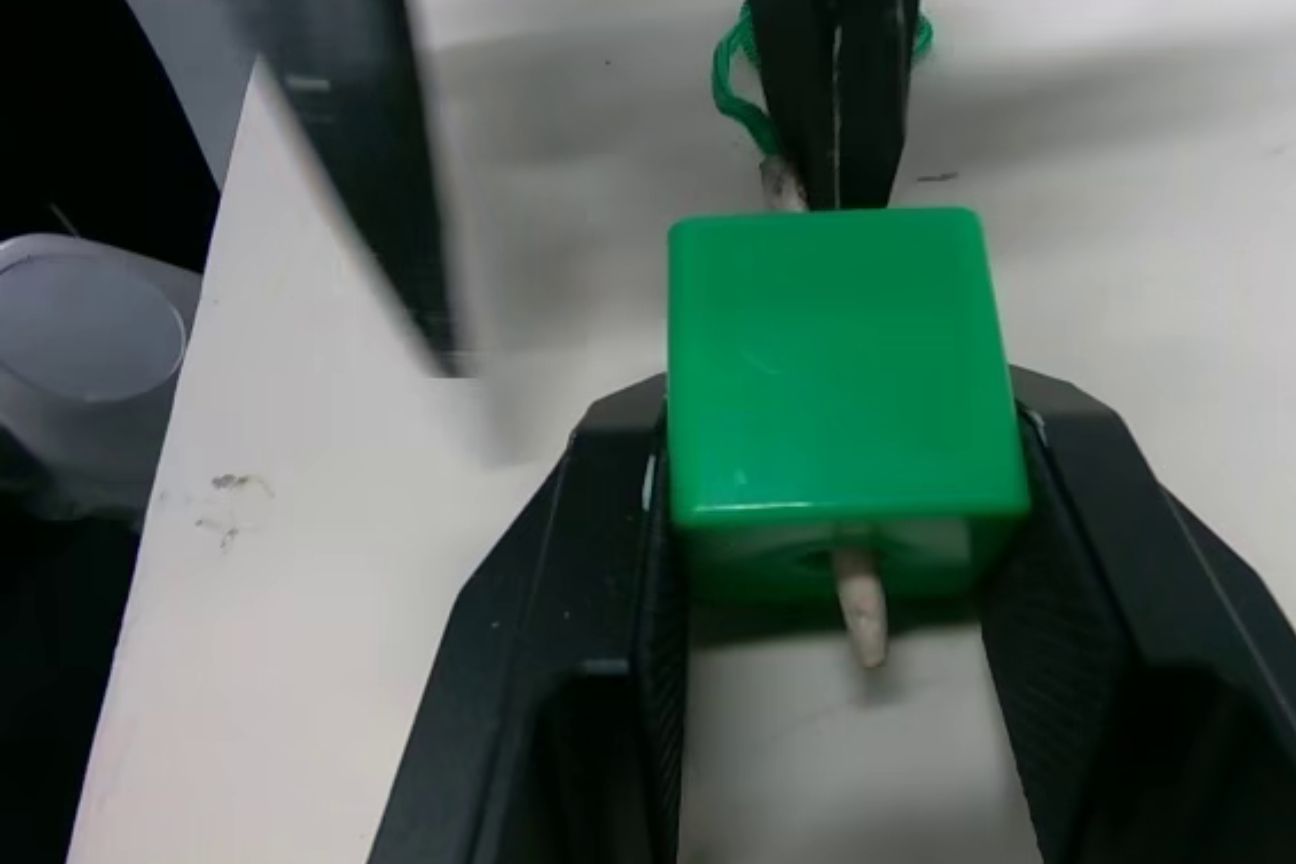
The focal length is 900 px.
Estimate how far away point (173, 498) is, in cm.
10.2
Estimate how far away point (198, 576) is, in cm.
9.6
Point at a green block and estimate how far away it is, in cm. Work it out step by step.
Position in the image: (838, 370)
Edges: (667, 412), (1011, 399)
Apparent size = √((1011 − 667)² + (412 − 399)²) = 344 px
Real size ≈ 2.8 cm
Distance from the camera = focal length × real size / apparent size = 900 × 2.8 / 344 = 7.3 cm
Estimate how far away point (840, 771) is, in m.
0.081
